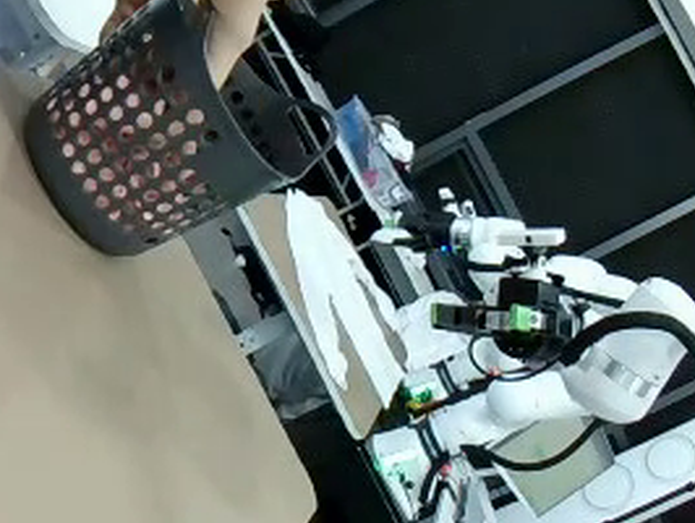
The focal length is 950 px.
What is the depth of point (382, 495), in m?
2.055
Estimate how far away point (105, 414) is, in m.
0.787
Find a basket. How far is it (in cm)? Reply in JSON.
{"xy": [142, 139], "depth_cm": 83.1}
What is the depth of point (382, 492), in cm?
205.5
